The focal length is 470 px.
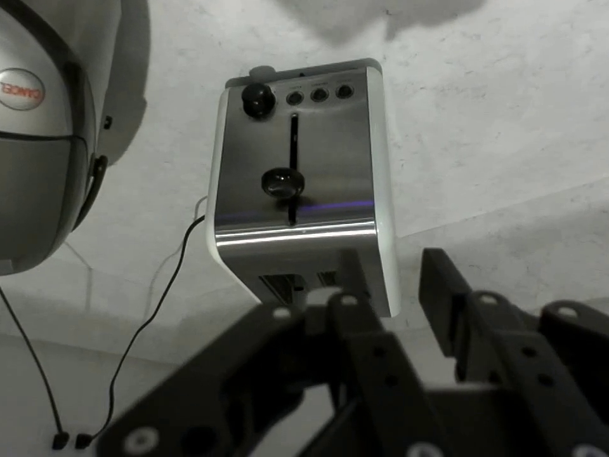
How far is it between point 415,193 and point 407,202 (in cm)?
2.5

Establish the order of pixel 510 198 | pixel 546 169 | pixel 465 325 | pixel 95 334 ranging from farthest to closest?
pixel 95 334
pixel 510 198
pixel 546 169
pixel 465 325

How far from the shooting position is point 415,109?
49.1 cm

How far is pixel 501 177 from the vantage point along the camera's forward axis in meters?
0.603

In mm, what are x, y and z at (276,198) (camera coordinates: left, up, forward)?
(21, 23, 358)

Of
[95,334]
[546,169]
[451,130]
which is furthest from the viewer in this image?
[95,334]

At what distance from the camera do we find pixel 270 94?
0.407 metres

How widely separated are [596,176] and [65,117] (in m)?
0.606

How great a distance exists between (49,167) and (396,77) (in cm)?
31.6

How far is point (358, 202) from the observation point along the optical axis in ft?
1.168

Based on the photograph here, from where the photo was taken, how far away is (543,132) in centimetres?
52.1

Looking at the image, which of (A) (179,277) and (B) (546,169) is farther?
(A) (179,277)

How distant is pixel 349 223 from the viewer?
0.353m

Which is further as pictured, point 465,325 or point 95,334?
point 95,334

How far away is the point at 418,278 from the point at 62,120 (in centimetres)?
59.6

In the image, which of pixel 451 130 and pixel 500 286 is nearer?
pixel 451 130

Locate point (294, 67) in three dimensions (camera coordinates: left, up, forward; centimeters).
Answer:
(0.9, 15.3, 44.2)

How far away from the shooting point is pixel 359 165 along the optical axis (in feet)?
1.205

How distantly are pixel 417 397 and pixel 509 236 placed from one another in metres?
0.642

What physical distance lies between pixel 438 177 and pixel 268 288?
29.6 cm

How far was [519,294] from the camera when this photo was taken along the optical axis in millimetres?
627

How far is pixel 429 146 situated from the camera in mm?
549

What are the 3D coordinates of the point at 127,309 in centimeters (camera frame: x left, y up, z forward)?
(36.5, -16.7, 96.1)
